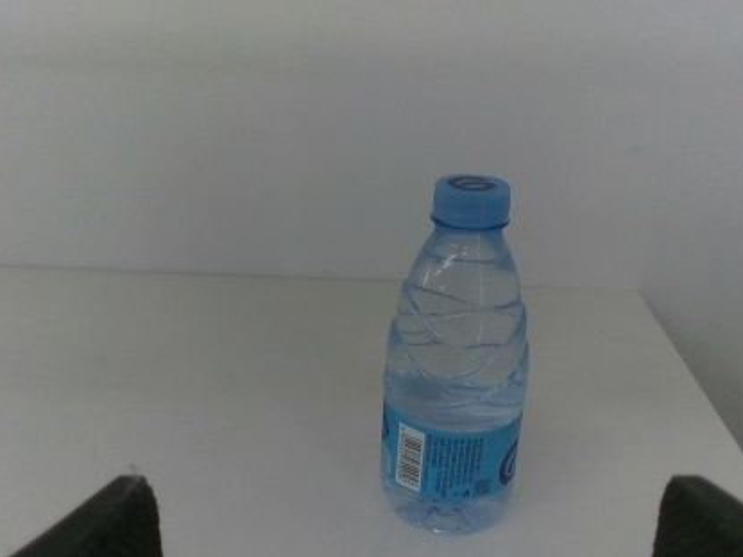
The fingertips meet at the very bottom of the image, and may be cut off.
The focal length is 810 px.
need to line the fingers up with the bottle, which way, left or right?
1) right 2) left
1
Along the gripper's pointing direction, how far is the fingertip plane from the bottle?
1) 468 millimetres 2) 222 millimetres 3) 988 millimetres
2
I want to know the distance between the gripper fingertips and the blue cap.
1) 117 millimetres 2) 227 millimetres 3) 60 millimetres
2
